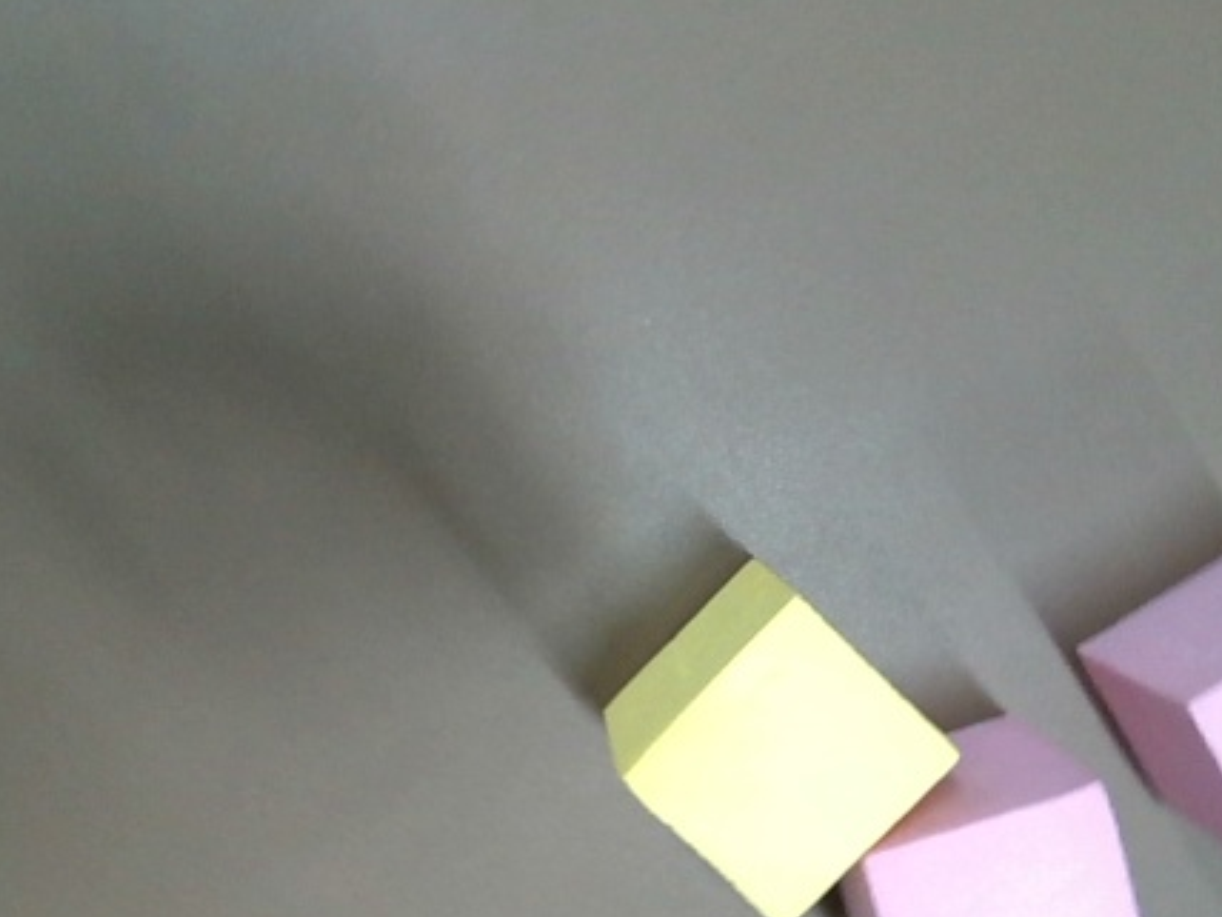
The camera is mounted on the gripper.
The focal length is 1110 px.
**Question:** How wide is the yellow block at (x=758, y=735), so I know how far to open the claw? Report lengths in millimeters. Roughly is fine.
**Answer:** The yellow block at (x=758, y=735): about 74 mm.

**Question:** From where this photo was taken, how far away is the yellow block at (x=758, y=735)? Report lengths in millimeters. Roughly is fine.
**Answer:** I'd estimate 272 mm.

